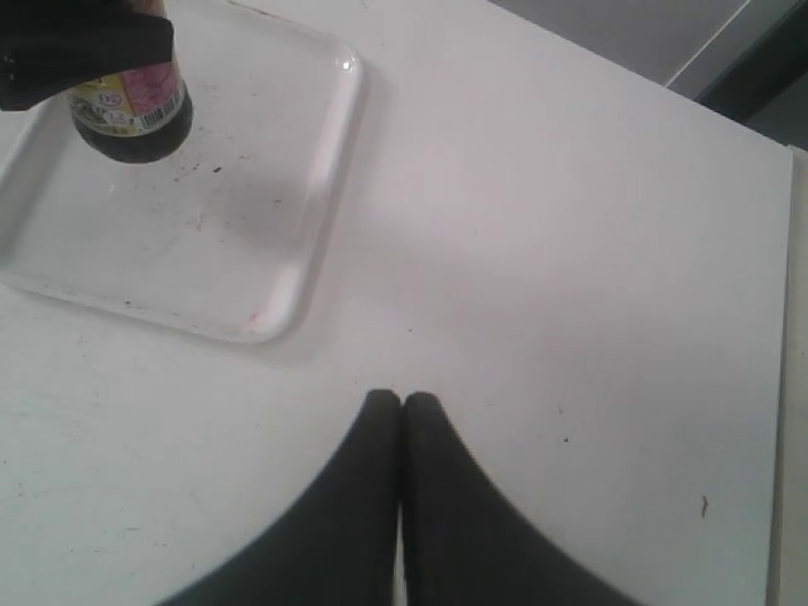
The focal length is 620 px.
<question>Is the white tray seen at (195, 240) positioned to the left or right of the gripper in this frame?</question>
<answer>That's left.</answer>
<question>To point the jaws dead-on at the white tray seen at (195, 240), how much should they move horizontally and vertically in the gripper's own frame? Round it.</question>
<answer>You'd move 13 centimeters to the left and 5 centimeters down.</answer>
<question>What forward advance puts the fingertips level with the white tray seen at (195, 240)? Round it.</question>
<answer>30 centimeters.</answer>
